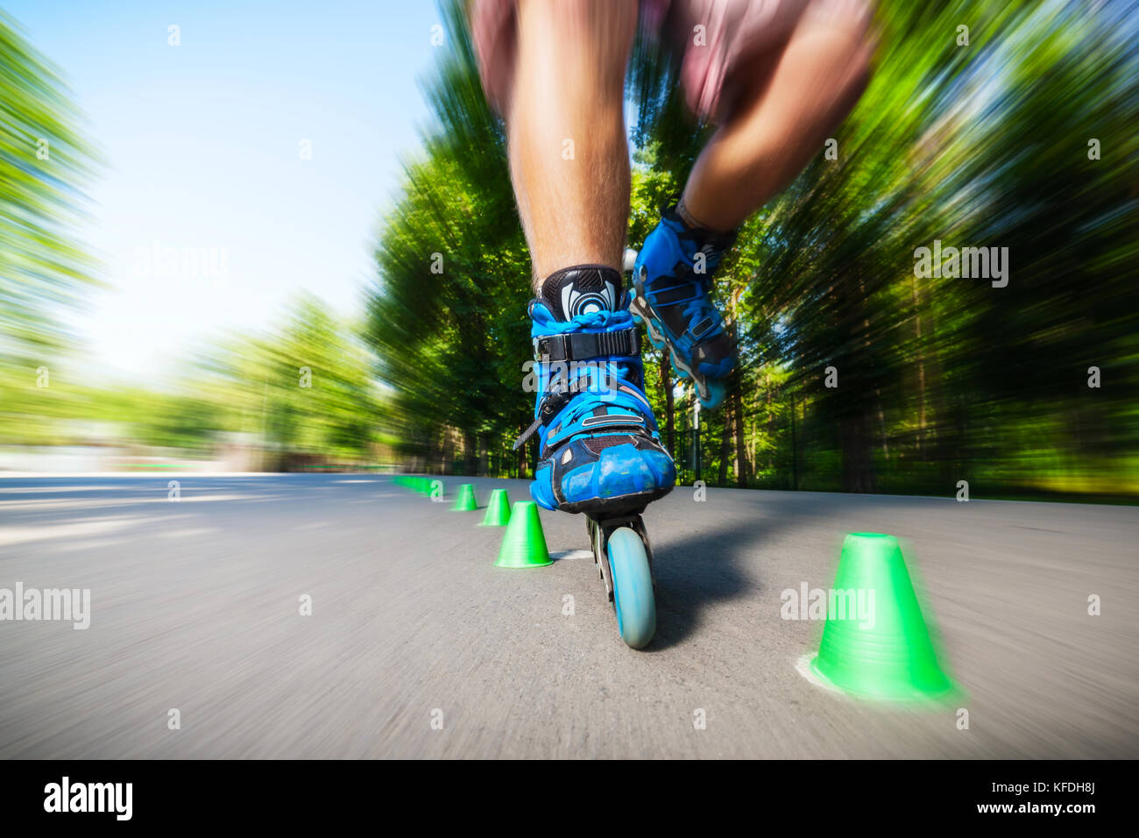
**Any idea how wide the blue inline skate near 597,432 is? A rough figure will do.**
About 4 in

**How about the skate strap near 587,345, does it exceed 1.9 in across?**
No

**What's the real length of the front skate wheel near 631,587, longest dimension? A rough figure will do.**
About 3 in

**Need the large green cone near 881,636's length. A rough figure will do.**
About 4 in

